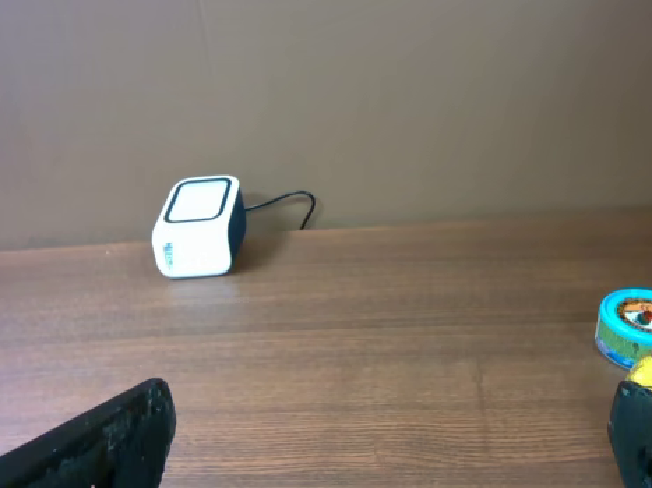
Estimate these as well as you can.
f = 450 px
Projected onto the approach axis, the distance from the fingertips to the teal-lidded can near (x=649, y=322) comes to 22.0 centimeters.
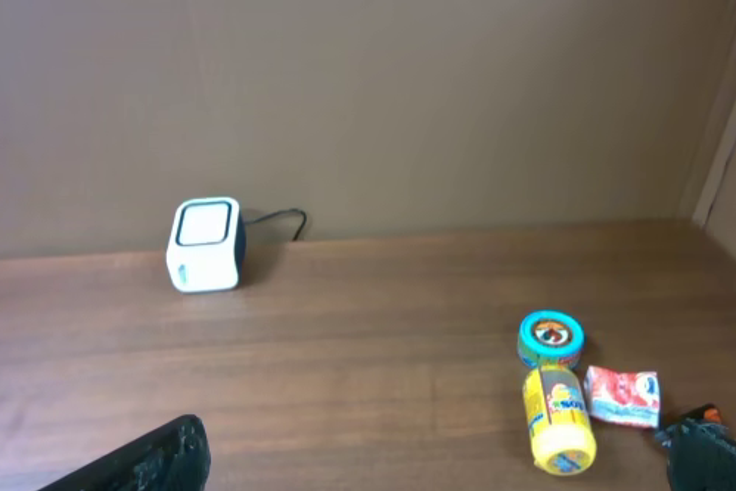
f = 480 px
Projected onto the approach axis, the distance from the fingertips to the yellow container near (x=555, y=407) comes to 27.2 centimeters.
